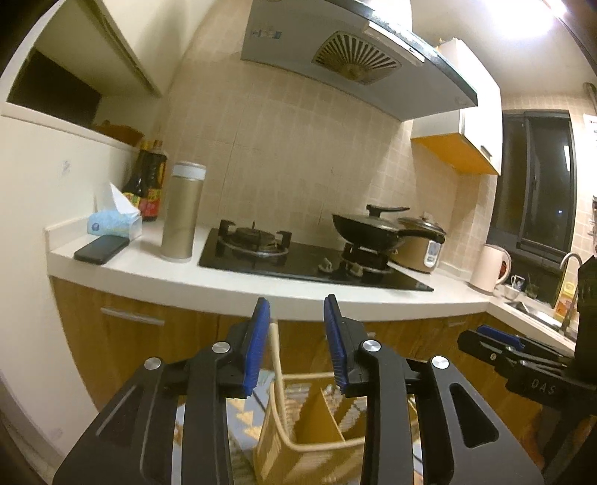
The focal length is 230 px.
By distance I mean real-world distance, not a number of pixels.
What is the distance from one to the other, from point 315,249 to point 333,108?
0.662m

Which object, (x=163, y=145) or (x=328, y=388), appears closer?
(x=328, y=388)

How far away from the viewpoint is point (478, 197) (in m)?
1.113

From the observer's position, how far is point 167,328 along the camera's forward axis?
368 millimetres

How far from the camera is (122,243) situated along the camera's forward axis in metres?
0.396

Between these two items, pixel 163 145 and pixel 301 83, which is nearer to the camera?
pixel 163 145

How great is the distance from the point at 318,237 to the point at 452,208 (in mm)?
1009

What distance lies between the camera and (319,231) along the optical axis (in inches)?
41.37

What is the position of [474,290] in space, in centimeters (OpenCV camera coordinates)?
(85.8, 21.1, 86.8)

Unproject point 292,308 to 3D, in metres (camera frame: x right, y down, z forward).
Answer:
(-0.012, 0.115, 0.424)

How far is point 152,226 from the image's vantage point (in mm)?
636

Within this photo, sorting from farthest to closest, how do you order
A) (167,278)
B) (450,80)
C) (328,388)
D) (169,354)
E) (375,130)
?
(375,130) > (450,80) > (169,354) > (167,278) > (328,388)

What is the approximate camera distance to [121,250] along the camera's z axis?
38.1 centimetres

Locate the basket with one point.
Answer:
[299, 428]

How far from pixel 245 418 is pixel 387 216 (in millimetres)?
1094

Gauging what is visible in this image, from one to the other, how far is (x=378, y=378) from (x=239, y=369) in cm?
4.7

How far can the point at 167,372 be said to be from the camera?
0.064 metres

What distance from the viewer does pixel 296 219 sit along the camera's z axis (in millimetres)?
1004
